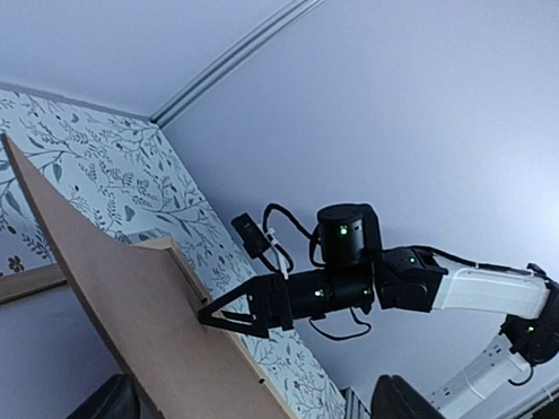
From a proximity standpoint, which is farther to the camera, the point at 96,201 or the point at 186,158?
the point at 186,158

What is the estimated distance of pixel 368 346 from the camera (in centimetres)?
77.4

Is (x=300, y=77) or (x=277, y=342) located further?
(x=300, y=77)

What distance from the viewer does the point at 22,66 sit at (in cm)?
39.4

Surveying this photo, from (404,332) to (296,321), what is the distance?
23.2 cm

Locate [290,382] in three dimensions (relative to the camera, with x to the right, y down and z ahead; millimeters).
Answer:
(21, 282, 588)

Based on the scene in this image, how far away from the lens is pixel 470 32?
69.1 centimetres

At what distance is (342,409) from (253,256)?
0.442 m

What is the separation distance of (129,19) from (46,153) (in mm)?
226

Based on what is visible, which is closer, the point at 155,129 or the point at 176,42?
the point at 176,42

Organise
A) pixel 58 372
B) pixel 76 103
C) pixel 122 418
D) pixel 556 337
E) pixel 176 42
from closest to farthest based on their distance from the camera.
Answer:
1. pixel 122 418
2. pixel 58 372
3. pixel 556 337
4. pixel 76 103
5. pixel 176 42

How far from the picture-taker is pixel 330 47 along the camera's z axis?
29.72 inches

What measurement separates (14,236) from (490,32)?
891 mm

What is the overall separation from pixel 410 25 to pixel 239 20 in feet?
1.167

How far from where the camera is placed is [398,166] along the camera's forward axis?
2.449ft

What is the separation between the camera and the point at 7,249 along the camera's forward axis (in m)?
0.274

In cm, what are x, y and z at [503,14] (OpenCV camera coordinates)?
(49.3, -41.8, 66.9)

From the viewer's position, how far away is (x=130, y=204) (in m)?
0.503

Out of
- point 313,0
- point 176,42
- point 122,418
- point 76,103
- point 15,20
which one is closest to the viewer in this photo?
point 122,418

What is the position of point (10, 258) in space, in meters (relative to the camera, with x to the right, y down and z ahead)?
(-0.229, 0.043, 0.272)

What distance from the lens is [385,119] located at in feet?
2.442

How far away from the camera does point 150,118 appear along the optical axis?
0.788 m

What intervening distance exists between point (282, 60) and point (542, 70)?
573 mm
